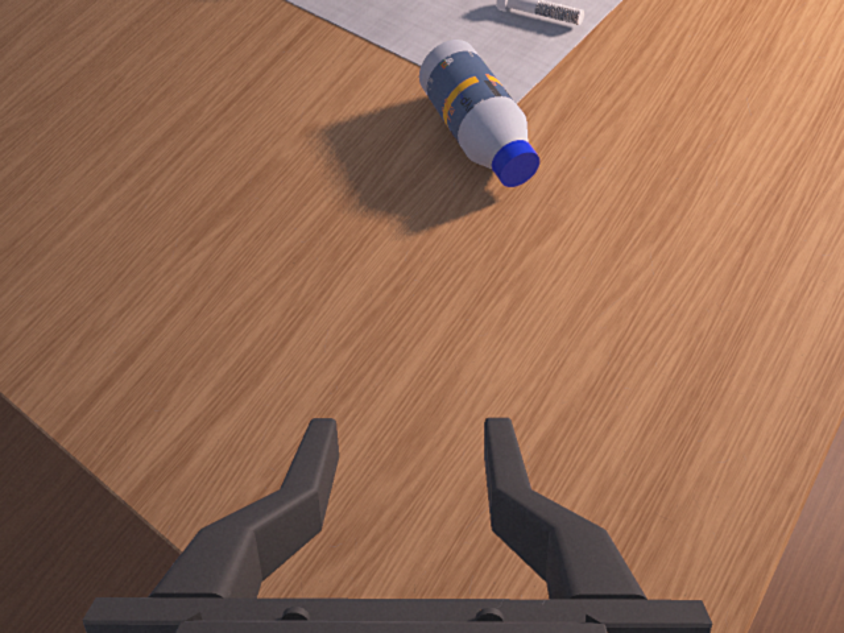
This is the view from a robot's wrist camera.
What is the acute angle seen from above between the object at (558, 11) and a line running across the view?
33°
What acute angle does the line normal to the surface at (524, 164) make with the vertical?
90°
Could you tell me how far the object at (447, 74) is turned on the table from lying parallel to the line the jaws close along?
66°
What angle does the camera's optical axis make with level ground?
59°
